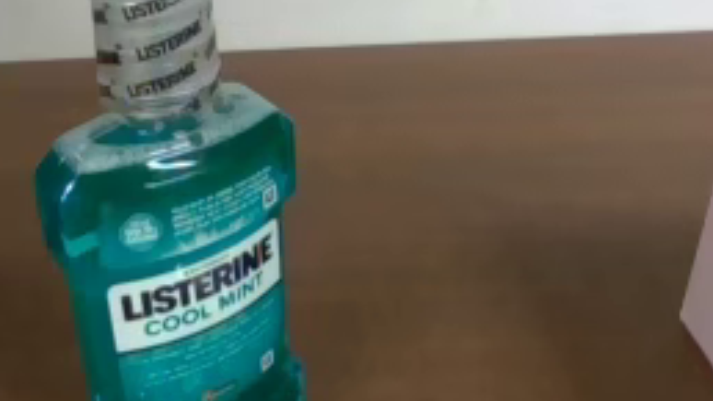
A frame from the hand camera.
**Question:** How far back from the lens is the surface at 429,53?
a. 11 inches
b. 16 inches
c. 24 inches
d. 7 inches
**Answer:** c

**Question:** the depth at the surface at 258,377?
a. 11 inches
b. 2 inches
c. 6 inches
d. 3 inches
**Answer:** a

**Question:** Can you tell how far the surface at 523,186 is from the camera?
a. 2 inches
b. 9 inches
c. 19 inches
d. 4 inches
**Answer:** c

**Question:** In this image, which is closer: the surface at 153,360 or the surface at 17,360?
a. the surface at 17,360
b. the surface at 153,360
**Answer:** b

